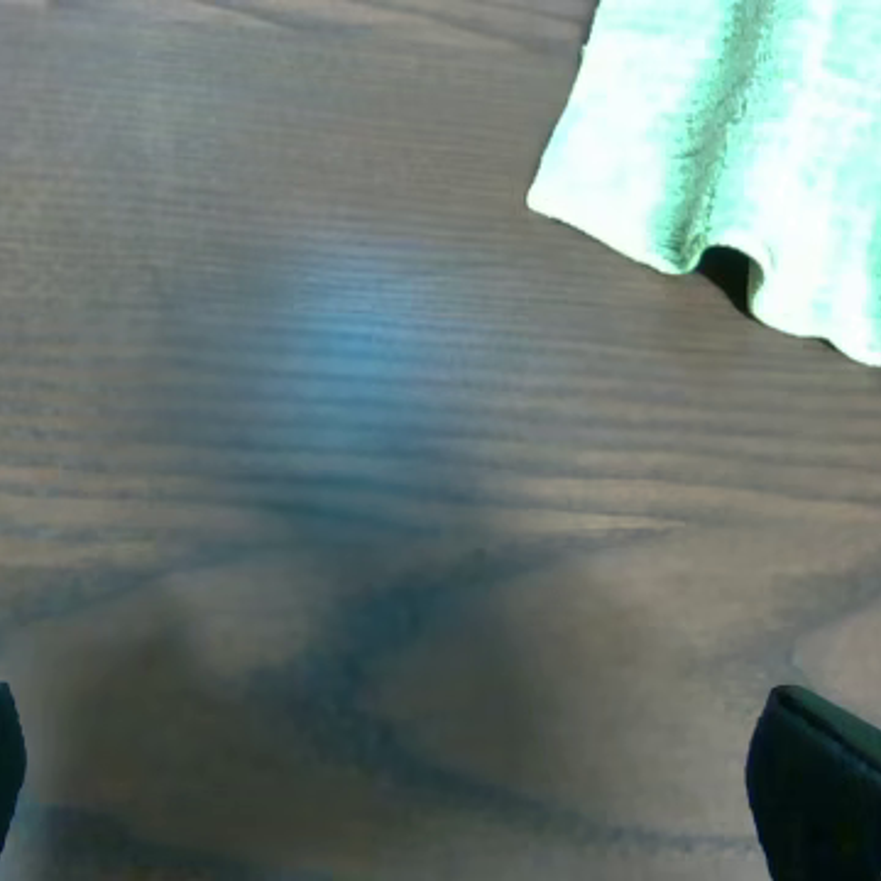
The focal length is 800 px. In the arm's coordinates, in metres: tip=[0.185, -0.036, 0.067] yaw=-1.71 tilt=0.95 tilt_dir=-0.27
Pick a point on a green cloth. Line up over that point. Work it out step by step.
Green cloth: pixel (838, 135)
Spot straight below the gripper: (302, 779)
Error right in the picture: about 0.164 m
Error up in the picture: about 0.198 m
Picture right, in the arm's axes = (cos(yaw), sin(yaw)) = (cos(-1.71), sin(-1.71)) = (-0.139, -0.990)
Picture up, in the arm's axes = (-sin(yaw), cos(yaw)) = (0.990, -0.139)
Move = error right * picture right + error up * picture up = 0.164 * (-0.139, -0.990) + 0.198 * (0.990, -0.139) = (0.173, -0.190) m
Goal = tip + move = (0.185, -0.036) + (0.173, -0.190) = (0.358, -0.226) m
Distance to move = sqrt(0.173^2 + (-0.190)^2) = 0.257 m
Lined up already (within 0.02 m)? 0.257 >= 0.02, so no
